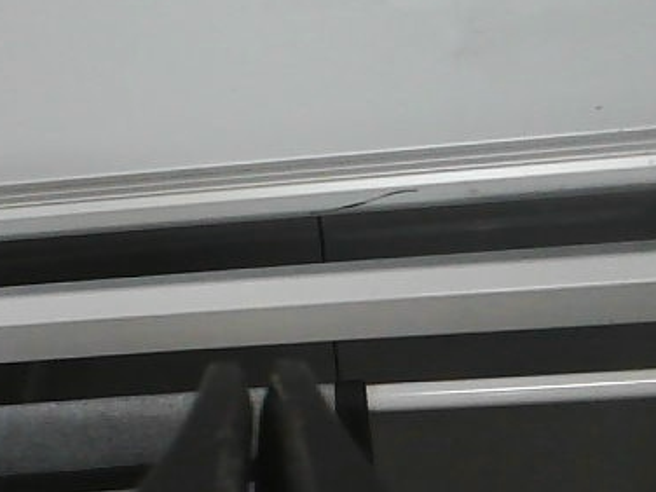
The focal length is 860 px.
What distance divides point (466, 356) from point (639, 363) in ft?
0.201

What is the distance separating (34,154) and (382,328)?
0.421 feet

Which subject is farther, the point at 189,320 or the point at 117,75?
the point at 189,320

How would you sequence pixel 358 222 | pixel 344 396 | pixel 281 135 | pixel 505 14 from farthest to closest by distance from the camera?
pixel 344 396 → pixel 358 222 → pixel 281 135 → pixel 505 14

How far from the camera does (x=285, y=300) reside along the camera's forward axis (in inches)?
11.32

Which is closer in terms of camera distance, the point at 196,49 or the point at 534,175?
the point at 196,49

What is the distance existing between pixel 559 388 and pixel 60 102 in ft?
0.670

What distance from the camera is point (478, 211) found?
272mm

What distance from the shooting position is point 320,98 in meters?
0.242

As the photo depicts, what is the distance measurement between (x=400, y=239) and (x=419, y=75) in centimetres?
6.3

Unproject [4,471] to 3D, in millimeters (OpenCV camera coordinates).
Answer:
(-129, 90, 343)

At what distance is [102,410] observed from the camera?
329 mm

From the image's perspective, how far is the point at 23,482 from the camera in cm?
34.7

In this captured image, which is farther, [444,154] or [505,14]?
[444,154]

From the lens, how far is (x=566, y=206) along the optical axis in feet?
0.892

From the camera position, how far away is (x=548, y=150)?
25.6cm

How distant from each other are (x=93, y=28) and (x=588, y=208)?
0.158 m

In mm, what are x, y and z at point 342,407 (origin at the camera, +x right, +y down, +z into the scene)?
(5, 60, 328)

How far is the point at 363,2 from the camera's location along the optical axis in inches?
8.78

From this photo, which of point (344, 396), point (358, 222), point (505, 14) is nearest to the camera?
point (505, 14)

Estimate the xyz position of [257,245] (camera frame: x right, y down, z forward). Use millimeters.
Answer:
(-23, 0, 282)

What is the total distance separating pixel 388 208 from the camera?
0.876ft

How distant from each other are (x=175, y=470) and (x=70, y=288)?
221 mm
